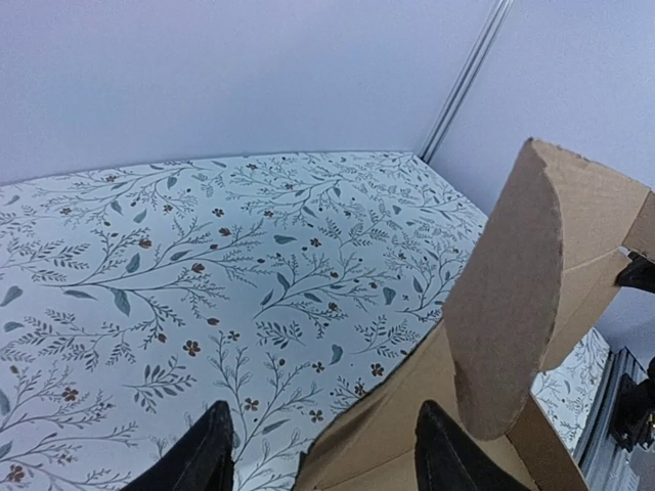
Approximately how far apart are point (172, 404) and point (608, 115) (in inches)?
35.23

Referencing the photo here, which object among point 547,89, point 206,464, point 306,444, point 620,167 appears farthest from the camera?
point 547,89

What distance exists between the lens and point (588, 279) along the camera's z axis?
0.717 ft

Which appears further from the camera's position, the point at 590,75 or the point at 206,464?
the point at 590,75

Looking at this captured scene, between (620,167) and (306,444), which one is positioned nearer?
(306,444)

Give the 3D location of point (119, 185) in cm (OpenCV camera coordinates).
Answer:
(-29.4, -7.8, 43.9)

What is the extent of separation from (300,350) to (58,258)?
0.295m

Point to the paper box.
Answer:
(512,307)

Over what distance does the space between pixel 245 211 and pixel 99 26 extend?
0.329 m

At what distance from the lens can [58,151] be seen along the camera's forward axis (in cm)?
39.0

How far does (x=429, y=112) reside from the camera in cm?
83.0

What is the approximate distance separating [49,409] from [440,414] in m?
0.310

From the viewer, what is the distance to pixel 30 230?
325mm

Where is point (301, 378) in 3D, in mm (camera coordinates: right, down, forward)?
(-23, 138, 329)

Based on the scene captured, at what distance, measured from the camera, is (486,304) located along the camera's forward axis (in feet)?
0.273

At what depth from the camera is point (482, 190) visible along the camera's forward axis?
0.836 m

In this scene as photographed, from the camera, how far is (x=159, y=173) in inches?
19.21

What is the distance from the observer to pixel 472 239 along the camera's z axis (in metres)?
0.663
